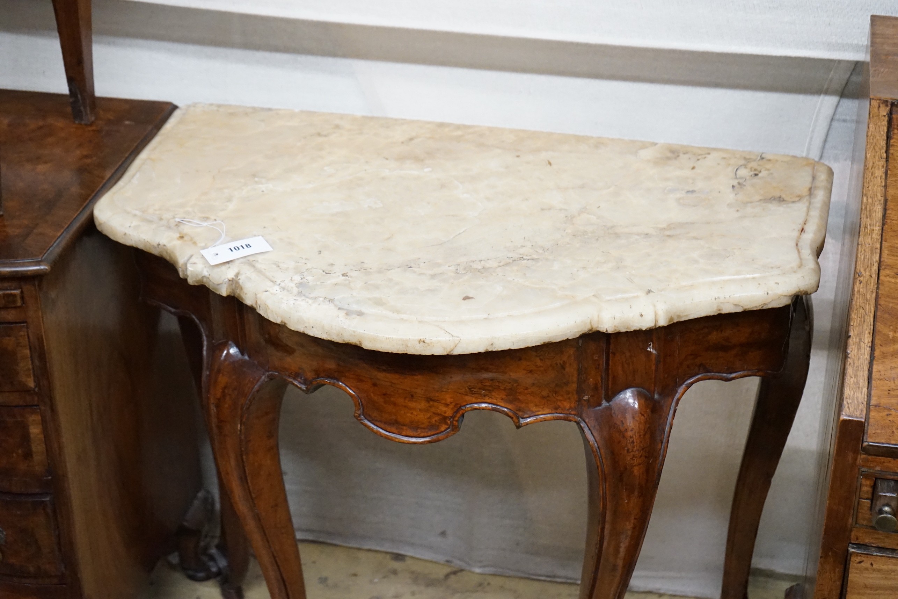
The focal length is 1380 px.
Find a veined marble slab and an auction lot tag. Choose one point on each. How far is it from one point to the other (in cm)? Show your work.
Veined marble slab: pixel (466, 229), depth ≈ 171.8 cm
Auction lot tag: pixel (235, 250), depth ≈ 165.0 cm
Gap across the image ≈ 27.9 cm
Depth gap = 171.8 − 165.0 = 6.8 cm
Distance = √(gap across the image² + depth gap²) = √(27.9² + 6.8²) = 28.7 cm
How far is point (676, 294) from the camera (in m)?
1.553
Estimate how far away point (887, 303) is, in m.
1.498
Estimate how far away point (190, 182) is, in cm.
182.5
